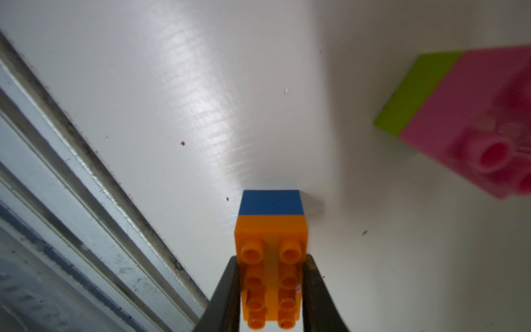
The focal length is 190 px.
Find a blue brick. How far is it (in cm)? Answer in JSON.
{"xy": [271, 202], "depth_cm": 9.7}
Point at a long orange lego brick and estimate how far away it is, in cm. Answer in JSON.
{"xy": [271, 272], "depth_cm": 8.7}
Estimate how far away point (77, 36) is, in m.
0.073
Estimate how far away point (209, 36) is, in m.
0.074
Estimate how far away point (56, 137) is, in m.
0.088
